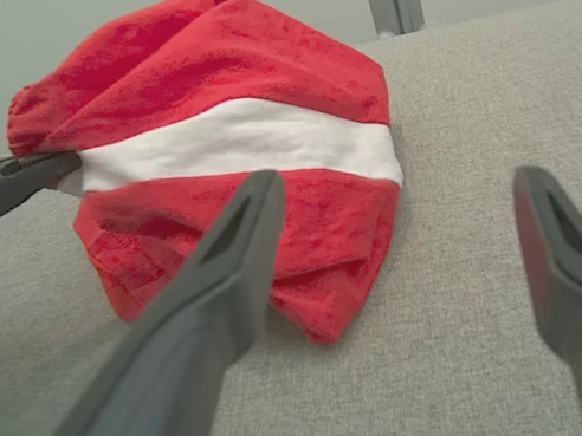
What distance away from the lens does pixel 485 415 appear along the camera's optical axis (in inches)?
8.31

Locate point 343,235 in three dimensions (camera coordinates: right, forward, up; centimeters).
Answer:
(2.2, 24.5, -0.7)

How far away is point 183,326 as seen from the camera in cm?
8.1

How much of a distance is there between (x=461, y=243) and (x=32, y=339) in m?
0.213

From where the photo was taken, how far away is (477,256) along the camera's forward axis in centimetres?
25.7

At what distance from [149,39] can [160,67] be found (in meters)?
0.034

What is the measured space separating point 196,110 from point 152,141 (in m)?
0.022

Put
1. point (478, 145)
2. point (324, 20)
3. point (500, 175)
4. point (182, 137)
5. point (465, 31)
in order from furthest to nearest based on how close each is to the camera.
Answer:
point (324, 20), point (465, 31), point (478, 145), point (500, 175), point (182, 137)

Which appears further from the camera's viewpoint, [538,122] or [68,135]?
[538,122]

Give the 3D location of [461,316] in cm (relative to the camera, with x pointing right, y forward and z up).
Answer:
(7.0, 23.9, -4.0)

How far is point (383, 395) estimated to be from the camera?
0.751ft

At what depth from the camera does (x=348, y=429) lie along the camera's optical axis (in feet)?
0.740

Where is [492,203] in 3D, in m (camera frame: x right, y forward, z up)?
(0.098, 0.276, 0.006)

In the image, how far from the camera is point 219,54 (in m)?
0.250

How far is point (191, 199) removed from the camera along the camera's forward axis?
0.235m

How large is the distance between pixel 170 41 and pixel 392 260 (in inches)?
5.56

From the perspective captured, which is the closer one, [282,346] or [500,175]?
[282,346]

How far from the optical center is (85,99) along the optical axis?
265 millimetres

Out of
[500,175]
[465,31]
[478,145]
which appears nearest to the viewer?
[500,175]

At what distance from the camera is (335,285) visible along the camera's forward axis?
0.245m

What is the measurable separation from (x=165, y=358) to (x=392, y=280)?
19.7cm

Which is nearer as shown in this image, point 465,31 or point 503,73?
point 503,73

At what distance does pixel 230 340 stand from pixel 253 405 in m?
0.166
